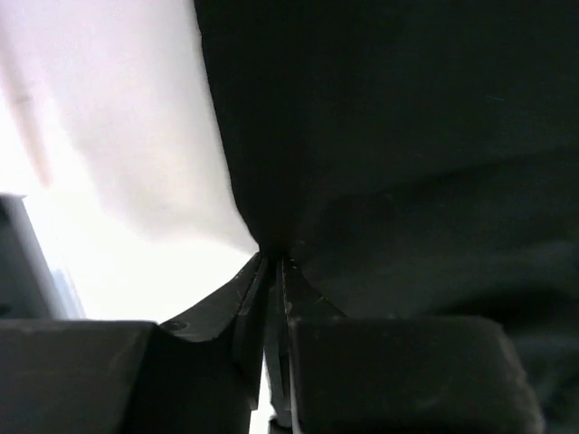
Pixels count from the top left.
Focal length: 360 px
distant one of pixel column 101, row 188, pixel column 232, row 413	pixel column 101, row 188
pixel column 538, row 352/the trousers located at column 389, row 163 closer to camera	trousers located at column 389, row 163
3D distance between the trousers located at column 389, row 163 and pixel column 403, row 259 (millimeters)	50
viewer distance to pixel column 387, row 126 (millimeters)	130
